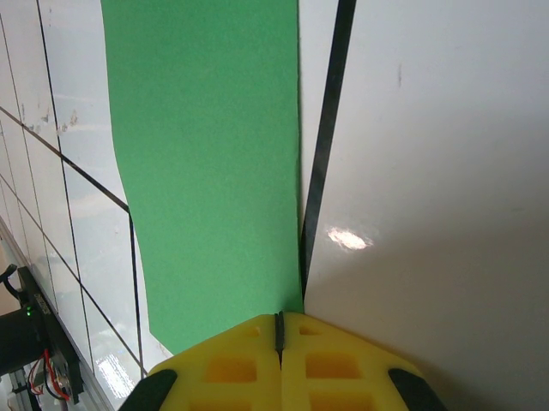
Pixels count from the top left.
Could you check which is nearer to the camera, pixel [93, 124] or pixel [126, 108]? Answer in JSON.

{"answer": "pixel [126, 108]"}

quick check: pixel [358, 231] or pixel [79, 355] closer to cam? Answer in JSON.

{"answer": "pixel [358, 231]"}

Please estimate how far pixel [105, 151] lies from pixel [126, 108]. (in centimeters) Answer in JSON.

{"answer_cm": 3.7}

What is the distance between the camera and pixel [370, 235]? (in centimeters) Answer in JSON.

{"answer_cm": 6.9}

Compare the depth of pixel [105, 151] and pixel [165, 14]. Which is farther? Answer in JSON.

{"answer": "pixel [105, 151]"}

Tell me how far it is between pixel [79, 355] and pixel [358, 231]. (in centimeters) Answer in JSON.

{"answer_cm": 36.0}

